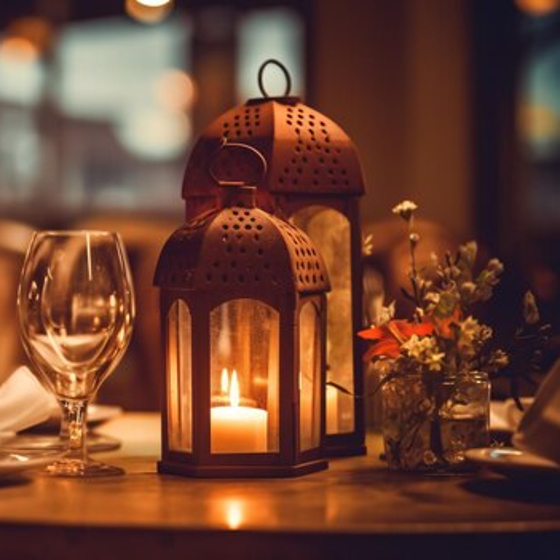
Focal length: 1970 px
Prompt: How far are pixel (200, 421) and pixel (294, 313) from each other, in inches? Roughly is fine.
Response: around 4 in

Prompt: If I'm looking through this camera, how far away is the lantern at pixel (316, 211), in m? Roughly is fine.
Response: around 1.68 m

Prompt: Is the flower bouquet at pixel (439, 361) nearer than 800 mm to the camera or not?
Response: nope

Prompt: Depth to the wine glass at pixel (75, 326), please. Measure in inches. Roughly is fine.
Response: around 60 in

